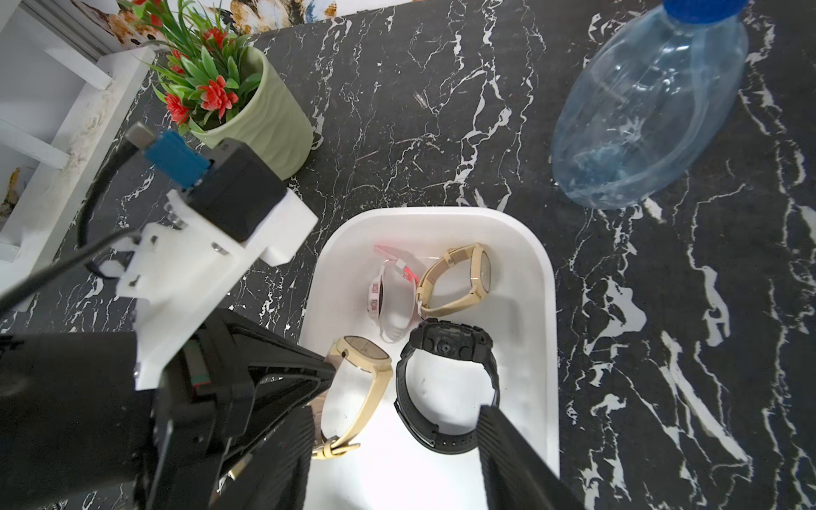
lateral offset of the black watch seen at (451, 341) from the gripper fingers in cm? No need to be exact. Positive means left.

-3

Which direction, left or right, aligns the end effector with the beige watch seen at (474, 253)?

right

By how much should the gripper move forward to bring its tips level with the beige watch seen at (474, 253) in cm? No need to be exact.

14

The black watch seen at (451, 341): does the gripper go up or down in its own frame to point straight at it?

down

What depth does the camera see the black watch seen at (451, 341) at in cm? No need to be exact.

20

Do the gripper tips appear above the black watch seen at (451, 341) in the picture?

no

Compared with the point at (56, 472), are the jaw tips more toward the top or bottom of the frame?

top

